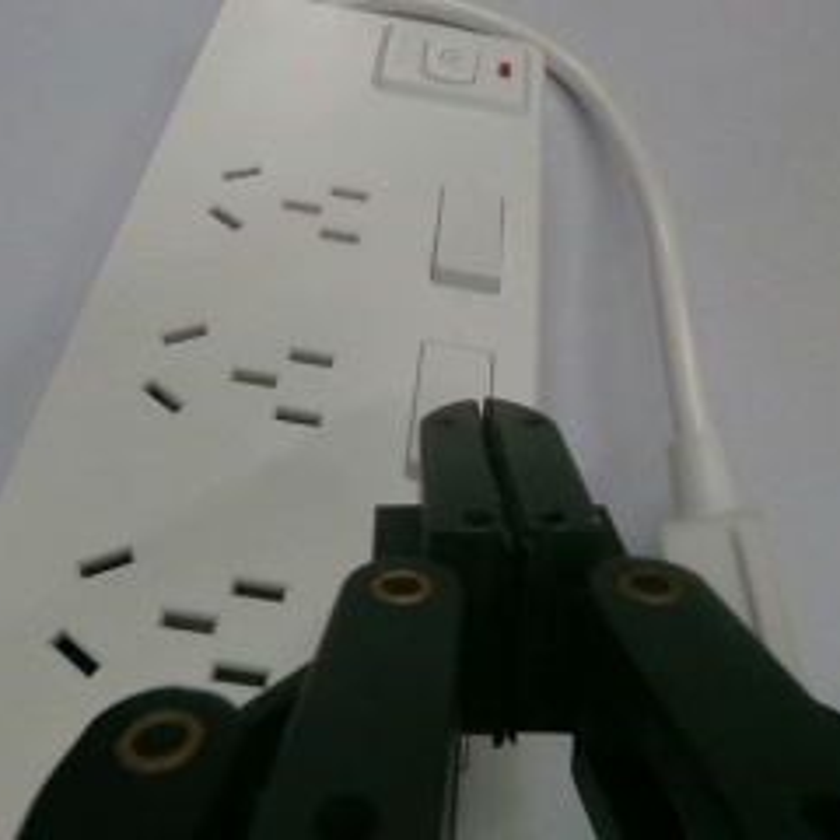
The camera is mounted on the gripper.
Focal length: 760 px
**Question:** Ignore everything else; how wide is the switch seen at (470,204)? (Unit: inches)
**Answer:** That'd be about 0.5 inches.

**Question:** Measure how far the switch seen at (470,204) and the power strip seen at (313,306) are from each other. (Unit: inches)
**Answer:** Close to 1.8 inches.

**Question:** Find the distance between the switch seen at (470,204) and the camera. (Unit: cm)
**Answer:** Roughly 16.4 centimetres.

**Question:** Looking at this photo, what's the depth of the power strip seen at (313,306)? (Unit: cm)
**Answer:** Depth: 14.5 centimetres.

